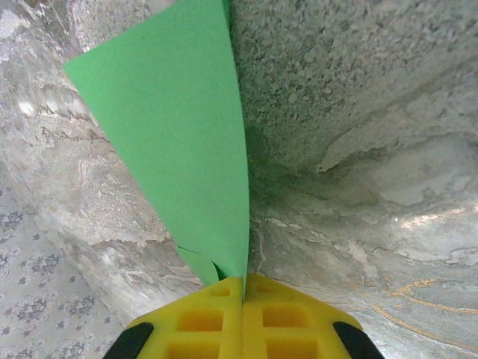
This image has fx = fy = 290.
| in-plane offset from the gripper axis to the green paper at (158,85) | 0.030 metres to the left, 0.058 metres up. |
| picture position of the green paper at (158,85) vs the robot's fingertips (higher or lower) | Higher. |
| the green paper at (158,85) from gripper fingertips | 0.077 metres. |
